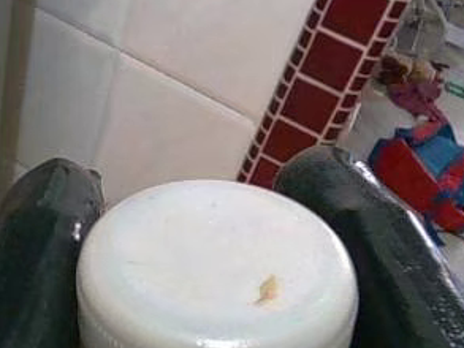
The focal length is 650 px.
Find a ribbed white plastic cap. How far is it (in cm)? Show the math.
Position in the image: (217, 288)
Opposite edges: (79, 307), (351, 331)
Apparent size = √((351 − 79)² + (331 − 307)²) = 273 px
True size ≈ 2.6 cm
Distance = focal length × true size ÷ apparent size = 650 × 2.6 ÷ 273 = 6.2 cm
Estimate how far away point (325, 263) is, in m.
0.064
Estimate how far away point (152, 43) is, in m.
0.652
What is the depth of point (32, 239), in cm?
6.9
